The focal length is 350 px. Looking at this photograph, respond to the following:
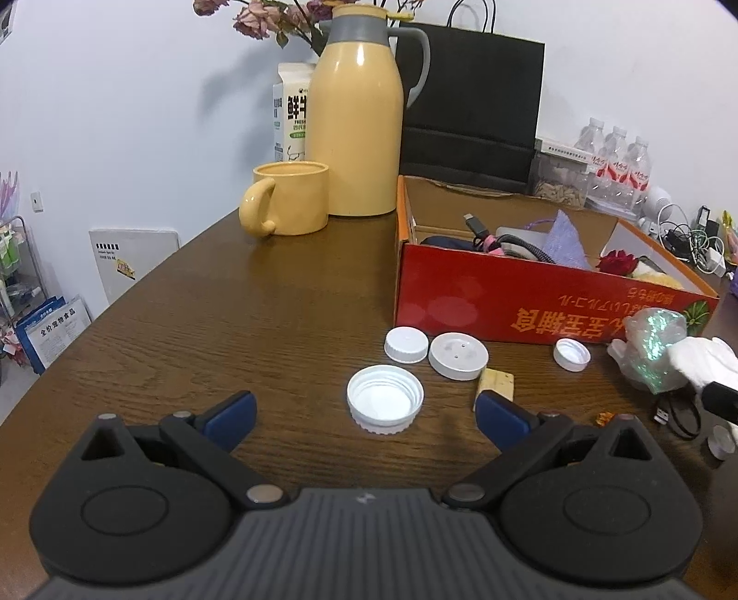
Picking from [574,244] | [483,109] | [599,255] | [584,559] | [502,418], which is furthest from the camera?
[483,109]

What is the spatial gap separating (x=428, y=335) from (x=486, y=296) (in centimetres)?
5.2

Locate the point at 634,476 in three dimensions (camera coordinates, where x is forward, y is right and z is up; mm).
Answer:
(51, 59, -37)

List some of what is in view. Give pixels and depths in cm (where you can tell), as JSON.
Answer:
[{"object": "tissue wad", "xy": [704, 358]}, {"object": "yellow thermos", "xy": [355, 125], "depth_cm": 40.2}, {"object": "yellow mug", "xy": [291, 199], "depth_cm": 37.9}, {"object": "red box", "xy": [531, 300], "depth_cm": 22.2}, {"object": "upturned white bottle cap", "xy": [385, 399], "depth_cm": 17.7}, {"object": "round white lid", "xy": [458, 357], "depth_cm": 21.8}]

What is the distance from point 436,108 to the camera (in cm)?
50.3

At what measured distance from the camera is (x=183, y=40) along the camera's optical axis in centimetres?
54.6

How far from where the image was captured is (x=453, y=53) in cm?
44.7

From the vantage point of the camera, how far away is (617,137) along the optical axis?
0.510m

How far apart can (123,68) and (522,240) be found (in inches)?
40.58

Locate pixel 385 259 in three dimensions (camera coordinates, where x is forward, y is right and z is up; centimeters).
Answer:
(36.0, 2.0, 5.1)

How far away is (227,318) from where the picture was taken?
0.847 ft

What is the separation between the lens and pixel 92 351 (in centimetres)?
20.8

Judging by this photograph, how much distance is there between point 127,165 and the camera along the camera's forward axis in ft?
2.414

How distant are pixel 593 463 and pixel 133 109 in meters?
1.055

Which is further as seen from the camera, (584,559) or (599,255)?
(599,255)

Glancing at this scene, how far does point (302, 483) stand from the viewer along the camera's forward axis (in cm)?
14.9

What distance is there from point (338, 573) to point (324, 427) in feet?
0.471

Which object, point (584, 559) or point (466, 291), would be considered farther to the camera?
point (466, 291)
